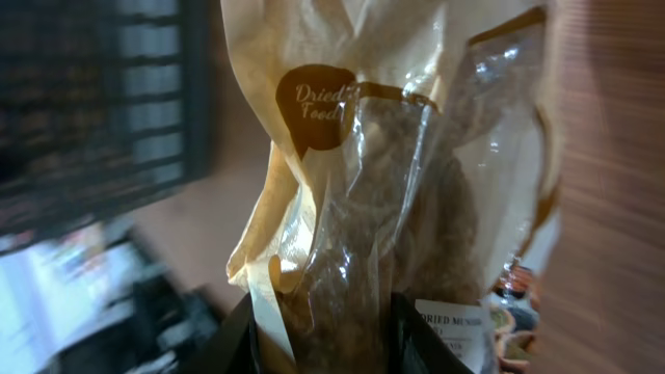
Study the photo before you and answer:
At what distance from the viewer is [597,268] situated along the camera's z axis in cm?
16.3

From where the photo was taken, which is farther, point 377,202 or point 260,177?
point 260,177

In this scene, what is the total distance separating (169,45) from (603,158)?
1.170ft

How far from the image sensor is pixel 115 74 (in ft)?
0.994

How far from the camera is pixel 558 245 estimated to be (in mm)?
173

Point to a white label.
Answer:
(453, 327)

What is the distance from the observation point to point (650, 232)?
147mm

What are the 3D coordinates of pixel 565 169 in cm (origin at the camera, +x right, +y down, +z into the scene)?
(11.6, -0.8, 16.4)

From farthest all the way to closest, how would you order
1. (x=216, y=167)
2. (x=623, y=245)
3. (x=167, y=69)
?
1. (x=216, y=167)
2. (x=167, y=69)
3. (x=623, y=245)

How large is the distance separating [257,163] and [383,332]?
0.969 feet

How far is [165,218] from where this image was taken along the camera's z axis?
60.4cm

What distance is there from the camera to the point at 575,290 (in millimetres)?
172

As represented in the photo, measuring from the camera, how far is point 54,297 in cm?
209.2

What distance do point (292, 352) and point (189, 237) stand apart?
51.7 cm

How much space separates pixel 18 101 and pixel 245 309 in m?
0.300

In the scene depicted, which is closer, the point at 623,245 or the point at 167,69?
the point at 623,245

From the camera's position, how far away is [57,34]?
0.261m

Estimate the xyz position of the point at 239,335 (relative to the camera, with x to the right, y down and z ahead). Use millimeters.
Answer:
(-18, 30, 68)
